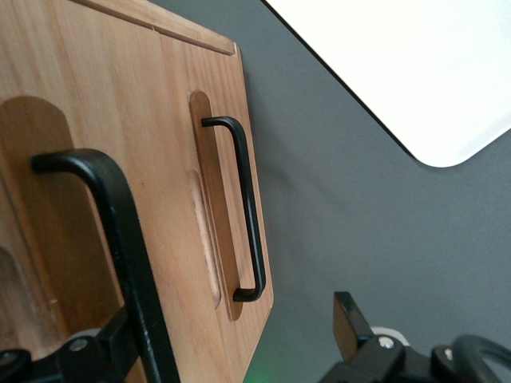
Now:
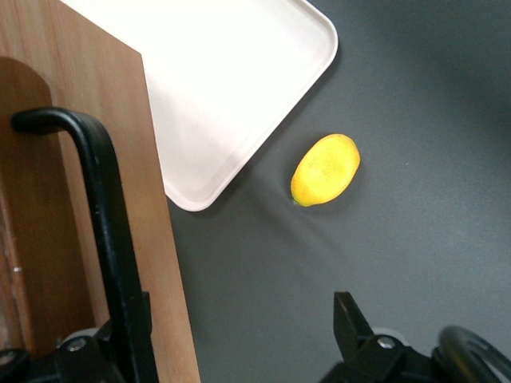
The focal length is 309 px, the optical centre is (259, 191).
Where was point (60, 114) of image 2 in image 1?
moved
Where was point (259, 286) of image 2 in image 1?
[495, 254]
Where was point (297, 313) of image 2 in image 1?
out of view
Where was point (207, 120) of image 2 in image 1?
[480, 53]
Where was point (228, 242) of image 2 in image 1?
[468, 203]
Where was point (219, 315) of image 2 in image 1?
[434, 278]
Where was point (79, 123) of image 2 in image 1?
moved
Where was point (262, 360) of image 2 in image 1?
[476, 327]
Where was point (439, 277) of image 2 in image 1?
out of view
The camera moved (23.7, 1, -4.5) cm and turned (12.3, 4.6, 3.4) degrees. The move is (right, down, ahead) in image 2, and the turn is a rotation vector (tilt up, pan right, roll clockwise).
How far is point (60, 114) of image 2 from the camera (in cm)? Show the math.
In image 1: it moved, so can't triangulate
Depth ~ 11.2 cm
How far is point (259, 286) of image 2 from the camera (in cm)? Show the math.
In image 1: (495, 254)
Lens distortion: small
With the camera's turn undone = (495, 254) rotated by (-12.3, -4.6, -3.4) degrees = (476, 307)
Shift in x = 476 - 259 = 217 px
Pixels from centre = 476 - 259 = 217 px
Depth = (focal length * move right - pixels from centre * move ahead) / shift = (309 * 23.7 - 217 * (-4.5)) / 217 = (7323.3 - (-976.5)) / 217 = 8299.8 / 217 = 38.2 cm
